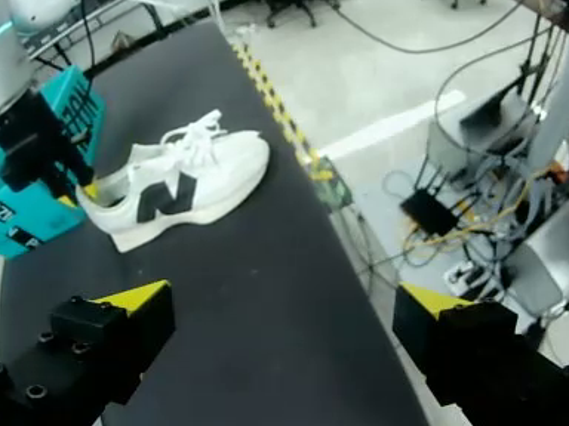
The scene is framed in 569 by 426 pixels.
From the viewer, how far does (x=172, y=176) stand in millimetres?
420

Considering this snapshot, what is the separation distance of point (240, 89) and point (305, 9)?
6.854 ft

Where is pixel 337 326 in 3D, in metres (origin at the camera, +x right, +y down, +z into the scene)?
(0.058, 0.128, 0.331)

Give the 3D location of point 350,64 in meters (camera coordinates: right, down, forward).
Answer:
(0.427, -0.942, 1.808)

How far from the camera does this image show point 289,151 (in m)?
0.481

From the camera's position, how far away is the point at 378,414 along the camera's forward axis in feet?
0.879

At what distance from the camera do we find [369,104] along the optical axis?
1576 mm

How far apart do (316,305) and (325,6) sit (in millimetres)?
2816

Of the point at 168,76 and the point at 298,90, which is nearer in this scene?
the point at 168,76

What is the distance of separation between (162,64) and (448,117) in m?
0.954

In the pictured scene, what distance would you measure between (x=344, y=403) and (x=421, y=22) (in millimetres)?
2549

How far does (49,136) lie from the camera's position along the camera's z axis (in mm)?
291

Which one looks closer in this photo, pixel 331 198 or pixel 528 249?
pixel 528 249

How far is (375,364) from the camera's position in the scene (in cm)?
29.8

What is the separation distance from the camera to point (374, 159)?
1.371 meters

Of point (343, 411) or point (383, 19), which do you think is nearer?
point (343, 411)

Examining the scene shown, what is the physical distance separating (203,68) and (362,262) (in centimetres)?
80.4

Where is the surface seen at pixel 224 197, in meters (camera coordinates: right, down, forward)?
(-0.083, -0.021, 0.430)

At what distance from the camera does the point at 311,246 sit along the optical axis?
0.389 metres

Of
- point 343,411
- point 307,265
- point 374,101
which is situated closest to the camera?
point 343,411

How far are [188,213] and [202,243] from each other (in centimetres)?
4.6

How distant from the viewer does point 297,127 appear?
5.205ft

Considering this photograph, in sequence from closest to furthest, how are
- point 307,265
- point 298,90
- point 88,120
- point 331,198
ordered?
point 307,265 → point 88,120 → point 331,198 → point 298,90
